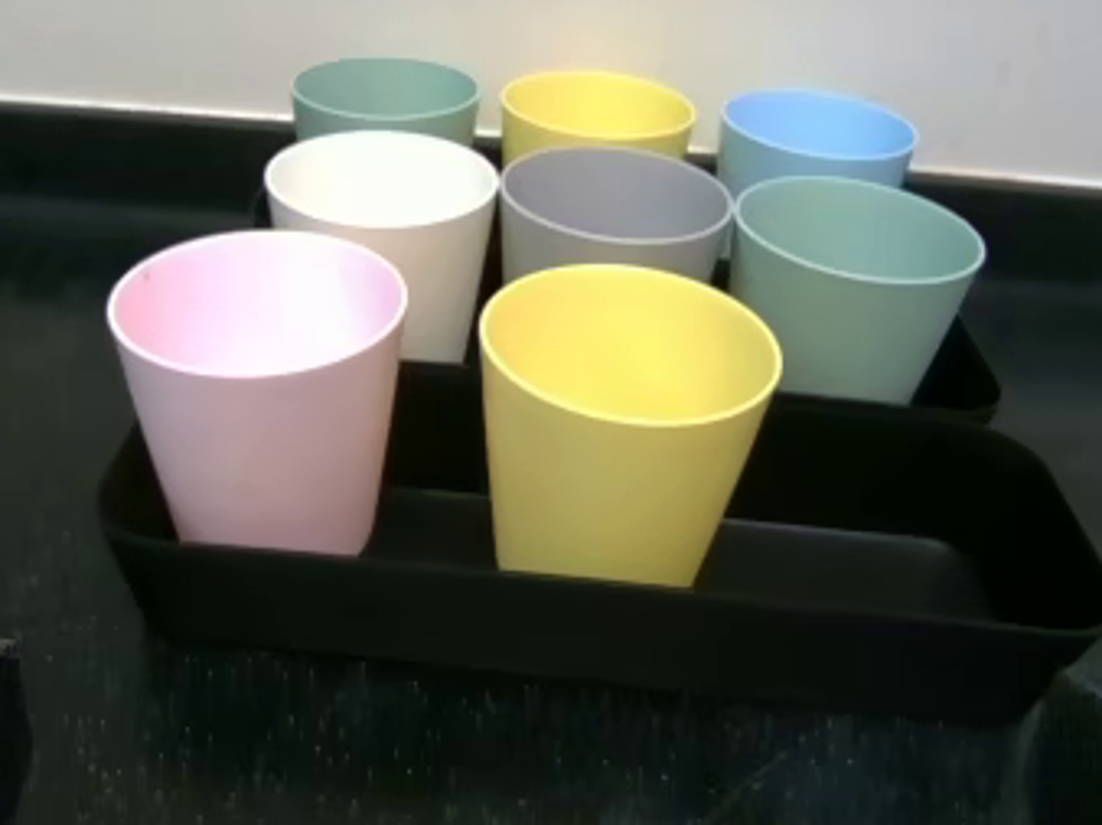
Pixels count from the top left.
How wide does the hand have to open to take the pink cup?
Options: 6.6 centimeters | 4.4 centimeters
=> 6.6 centimeters
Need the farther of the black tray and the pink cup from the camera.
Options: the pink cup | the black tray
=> the black tray
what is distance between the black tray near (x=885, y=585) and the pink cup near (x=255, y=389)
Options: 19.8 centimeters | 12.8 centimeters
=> 19.8 centimeters
